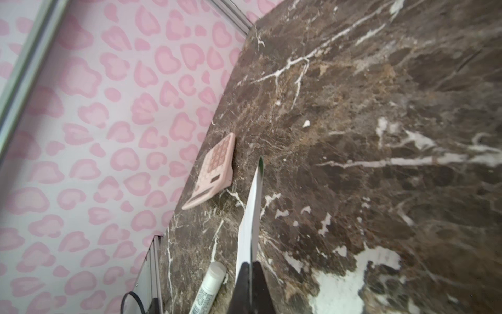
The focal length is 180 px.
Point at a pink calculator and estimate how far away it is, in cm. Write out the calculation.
Position in the image: (217, 172)
Edges: (203, 201), (234, 134)
Apparent size = √((234 - 203)² + (201 - 134)²) = 74 px
Real size ≈ 13.9 cm
Distance from the camera = focal length · real size / apparent size = 180 · 13.9 / 74 = 33.8 cm
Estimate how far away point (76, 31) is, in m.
0.418
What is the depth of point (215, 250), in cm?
29.3
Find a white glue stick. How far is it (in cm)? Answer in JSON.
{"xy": [217, 270], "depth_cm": 24.5}
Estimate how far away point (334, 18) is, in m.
0.253
